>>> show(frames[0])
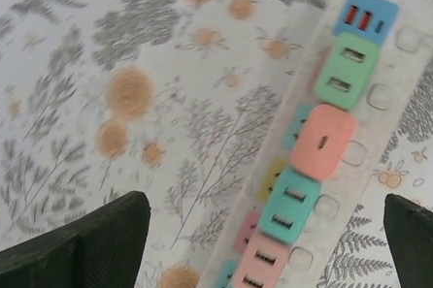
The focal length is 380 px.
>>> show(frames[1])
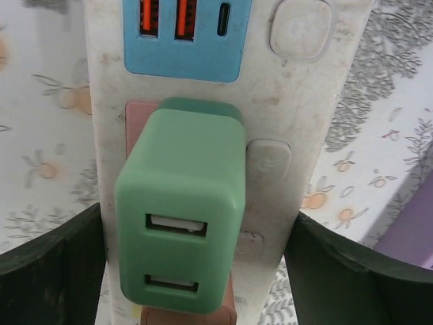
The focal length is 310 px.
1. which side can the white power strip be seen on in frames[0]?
right
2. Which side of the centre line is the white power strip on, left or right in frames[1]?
right
